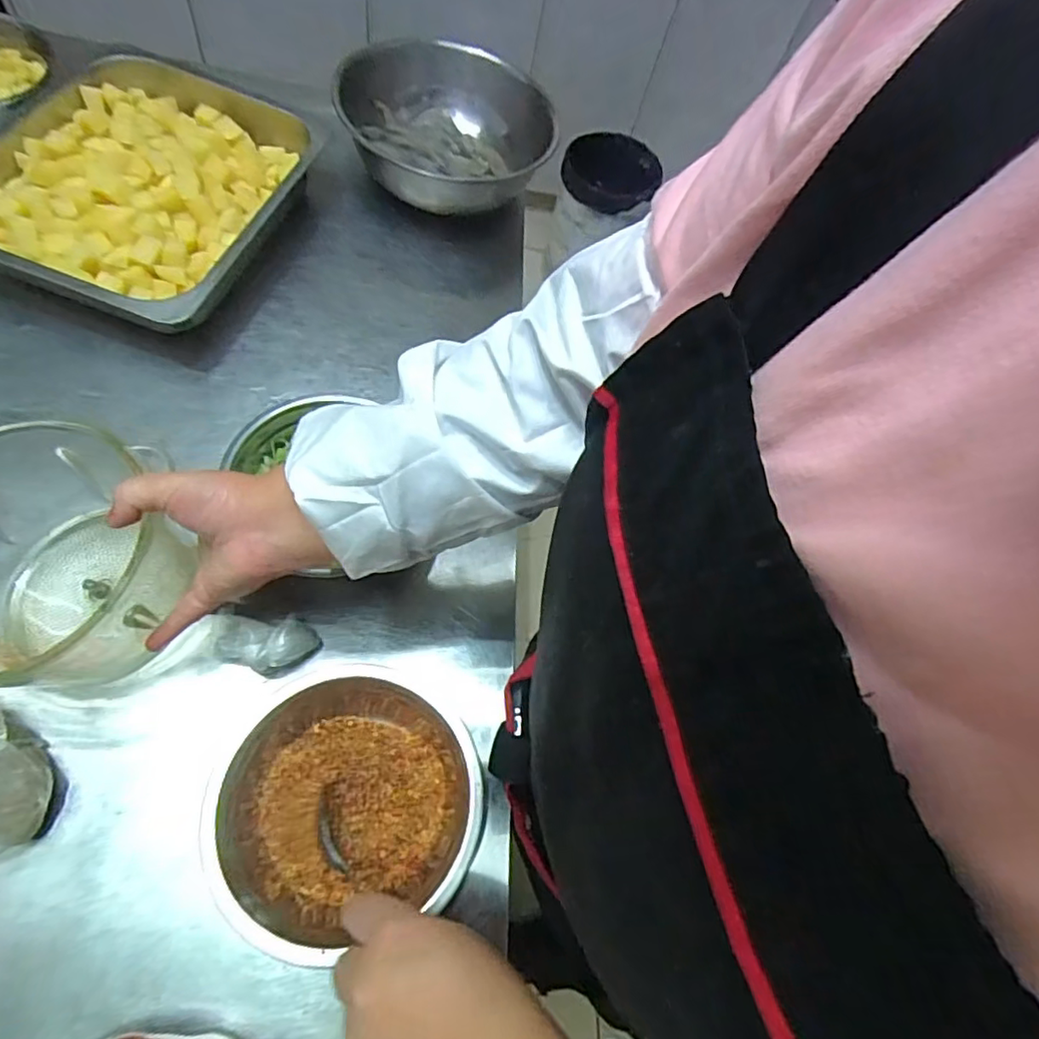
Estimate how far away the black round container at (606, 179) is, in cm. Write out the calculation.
Edge pixels: (560, 173), (663, 173)
True size ≈ 26.2 cm
Apparent size = 663 - 560 = 103 px
Focal length ≈ 600 px
Distance from the camera = focal length · true size / apparent size = 600 · 26.2 / 103 = 152.6 cm
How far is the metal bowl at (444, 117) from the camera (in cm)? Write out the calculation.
Edge pixels: (335, 111), (554, 111)
True size ≈ 26.1 cm
Apparent size = 554 - 335 = 219 px
Distance from the camera = focal length · true size / apparent size = 600 · 26.1 / 219 = 71.5 cm
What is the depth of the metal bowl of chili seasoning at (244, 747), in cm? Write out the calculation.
Edge pixels: (333, 663), (331, 967)
True size ≈ 20.8 cm
Apparent size = √((333 - 331)² + (967 - 663)²) = 304 px
Distance from the camera = focal length · true size / apparent size = 600 · 20.8 / 304 = 41.1 cm
